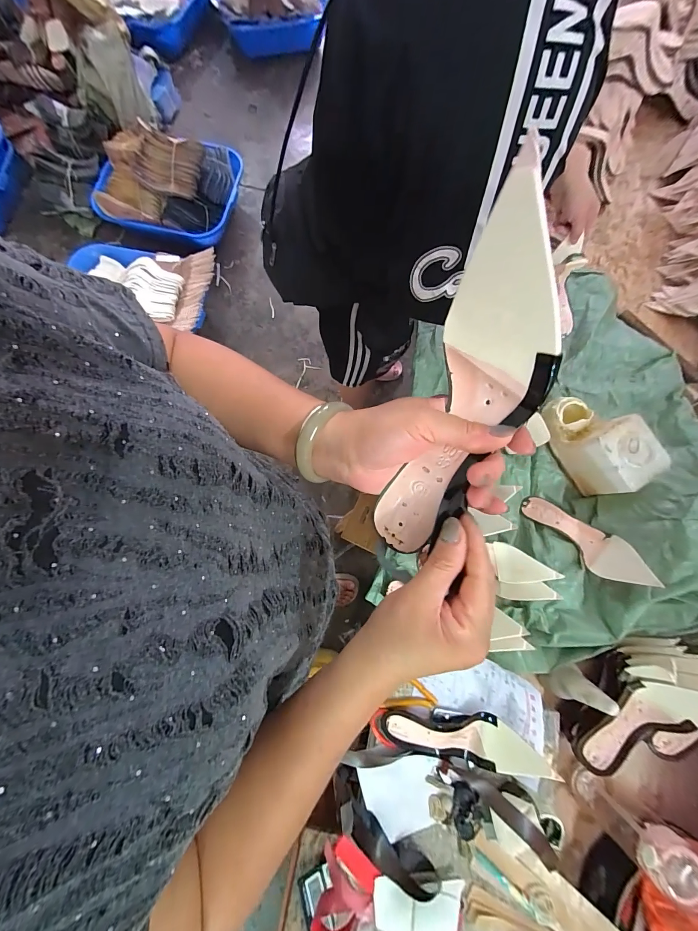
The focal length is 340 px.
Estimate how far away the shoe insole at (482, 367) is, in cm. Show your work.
Edge pixels: (535, 132), (382, 538)
True span ≈ 29.6 cm
Span in pixels = sqrt((535 - 382)^2 + (538 - 132)^2) = 434 px
Depth = focal length * true span / span in pixels = 340 * 29.6 / 434 = 23.2 cm
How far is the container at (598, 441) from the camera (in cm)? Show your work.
Edge pixels: (549, 447), (664, 447)
True span ≈ 22.3 cm
Span in pixels = 664 - 549 = 115 px
Depth = focal length * true span / span in pixels = 340 * 22.3 / 115 = 65.9 cm
